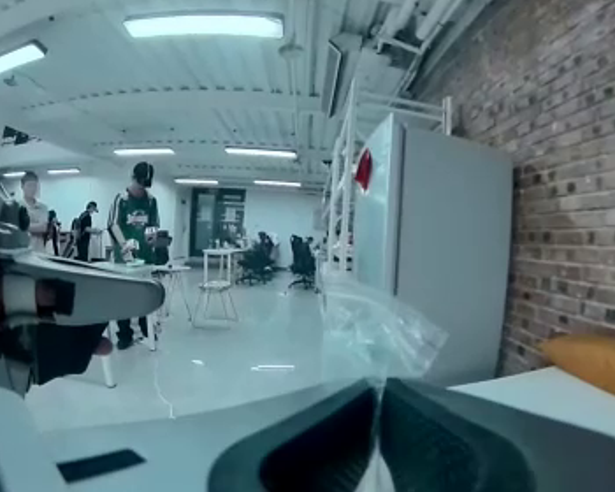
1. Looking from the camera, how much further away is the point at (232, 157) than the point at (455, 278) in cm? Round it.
364 centimetres
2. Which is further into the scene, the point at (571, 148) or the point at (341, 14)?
the point at (341, 14)
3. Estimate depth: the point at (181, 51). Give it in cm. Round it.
244 centimetres
